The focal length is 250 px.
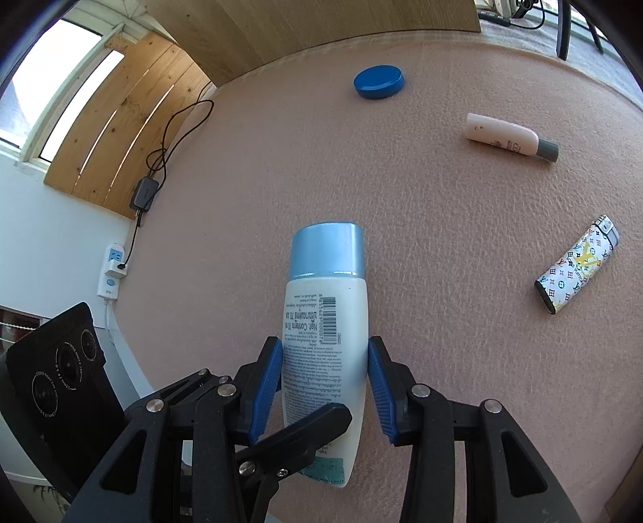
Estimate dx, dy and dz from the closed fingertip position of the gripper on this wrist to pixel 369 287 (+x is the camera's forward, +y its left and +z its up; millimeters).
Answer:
(27, -28, 31)

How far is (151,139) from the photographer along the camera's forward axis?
413 mm

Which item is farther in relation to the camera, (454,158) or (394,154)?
(394,154)

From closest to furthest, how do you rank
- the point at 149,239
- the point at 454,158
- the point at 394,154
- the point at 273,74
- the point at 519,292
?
the point at 519,292
the point at 454,158
the point at 394,154
the point at 273,74
the point at 149,239

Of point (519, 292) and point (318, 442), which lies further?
point (519, 292)

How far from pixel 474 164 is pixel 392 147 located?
6.4 cm

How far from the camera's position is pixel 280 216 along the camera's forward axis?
206 millimetres

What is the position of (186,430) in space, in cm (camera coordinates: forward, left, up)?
(6.1, 4.5, -4.9)

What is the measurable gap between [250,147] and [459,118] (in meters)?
0.229

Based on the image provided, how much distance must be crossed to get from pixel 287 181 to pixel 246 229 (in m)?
0.059

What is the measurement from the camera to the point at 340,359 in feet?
0.352

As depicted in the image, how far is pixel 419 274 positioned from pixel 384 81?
0.184 metres

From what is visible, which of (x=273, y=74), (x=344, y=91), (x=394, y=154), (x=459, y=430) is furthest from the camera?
(x=273, y=74)

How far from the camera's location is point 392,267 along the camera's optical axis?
5.95 inches

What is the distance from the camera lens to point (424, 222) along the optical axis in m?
0.147

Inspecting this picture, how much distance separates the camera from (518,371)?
0.100 m

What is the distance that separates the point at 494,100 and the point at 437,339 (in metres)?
0.201

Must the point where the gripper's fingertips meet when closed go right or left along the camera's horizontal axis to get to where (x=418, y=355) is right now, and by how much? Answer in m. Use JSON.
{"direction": "right", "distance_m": 0.054}

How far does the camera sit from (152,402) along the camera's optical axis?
6.4cm

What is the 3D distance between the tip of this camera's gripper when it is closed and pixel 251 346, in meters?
0.088

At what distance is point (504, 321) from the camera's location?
4.38 inches

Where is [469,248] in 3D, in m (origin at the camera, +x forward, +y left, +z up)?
(0.129, -0.088, 0.018)

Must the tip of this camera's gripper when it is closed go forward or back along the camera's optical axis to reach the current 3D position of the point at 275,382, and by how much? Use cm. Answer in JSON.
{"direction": "back", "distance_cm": 3.1}

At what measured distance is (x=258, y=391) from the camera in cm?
7.9

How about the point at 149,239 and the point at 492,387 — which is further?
the point at 149,239

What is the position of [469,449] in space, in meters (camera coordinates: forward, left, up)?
(0.060, -0.051, -0.059)

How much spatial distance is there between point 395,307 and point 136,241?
506 millimetres
